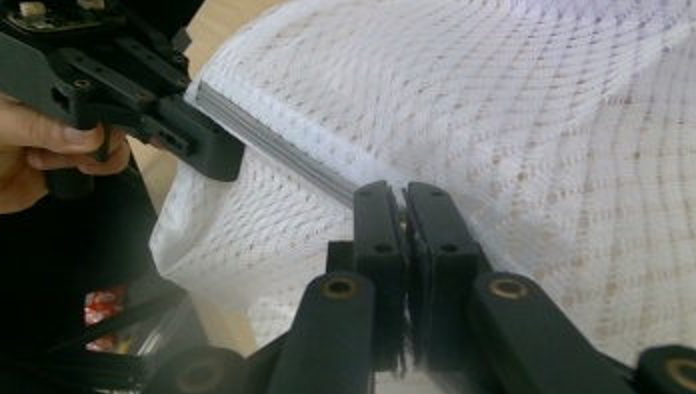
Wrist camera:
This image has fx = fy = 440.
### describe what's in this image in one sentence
Two black grippers, one of them held by a hand, are at a white mesh fabric item with a grey strip along it, over a light wooden surface.

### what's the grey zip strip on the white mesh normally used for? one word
Fastening

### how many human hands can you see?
just one

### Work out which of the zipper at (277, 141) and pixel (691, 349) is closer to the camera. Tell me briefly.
Pixel (691, 349).

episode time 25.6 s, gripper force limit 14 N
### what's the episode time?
The episode time is 25.6 s.

